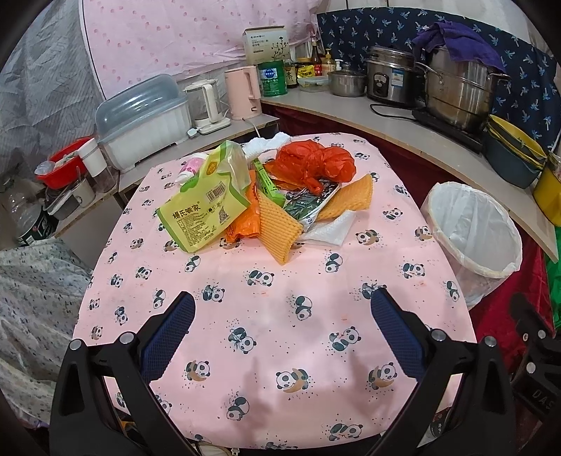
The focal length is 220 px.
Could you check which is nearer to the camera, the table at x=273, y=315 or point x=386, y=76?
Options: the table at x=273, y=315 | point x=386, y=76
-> the table at x=273, y=315
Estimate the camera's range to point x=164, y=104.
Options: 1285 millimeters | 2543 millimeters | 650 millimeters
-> 650 millimeters
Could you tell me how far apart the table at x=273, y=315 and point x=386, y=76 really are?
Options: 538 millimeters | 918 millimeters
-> 918 millimeters
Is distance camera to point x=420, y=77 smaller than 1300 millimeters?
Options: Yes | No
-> Yes
